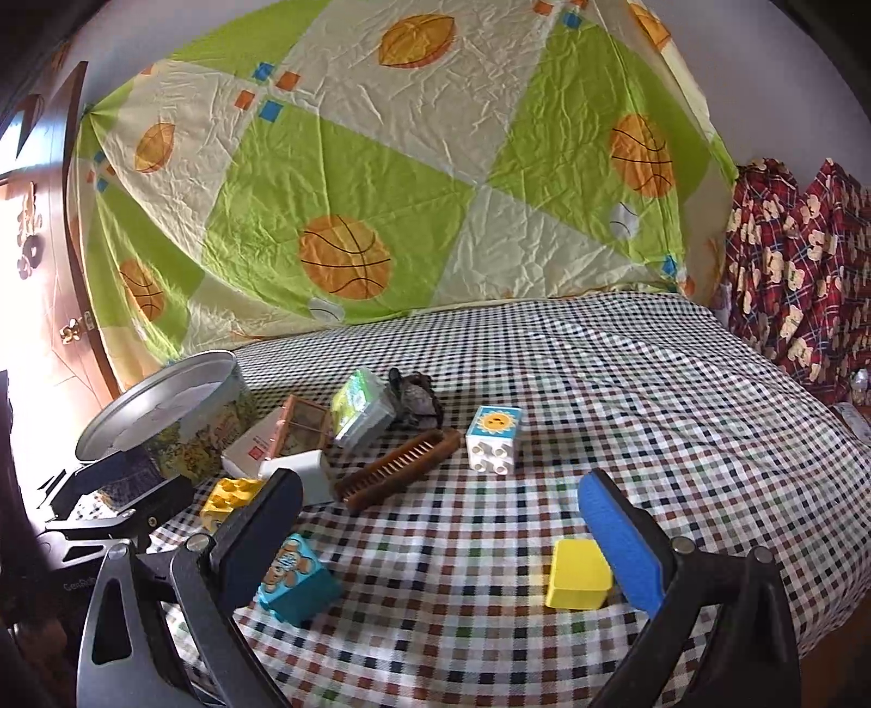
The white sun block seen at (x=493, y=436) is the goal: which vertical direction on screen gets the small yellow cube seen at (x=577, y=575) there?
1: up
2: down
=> 1
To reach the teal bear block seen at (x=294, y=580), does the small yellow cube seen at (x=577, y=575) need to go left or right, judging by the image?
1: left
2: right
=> 1
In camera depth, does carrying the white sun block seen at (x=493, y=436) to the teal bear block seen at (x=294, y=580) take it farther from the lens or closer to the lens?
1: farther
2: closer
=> 2
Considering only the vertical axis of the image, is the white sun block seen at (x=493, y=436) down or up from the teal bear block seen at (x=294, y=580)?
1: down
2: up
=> 2
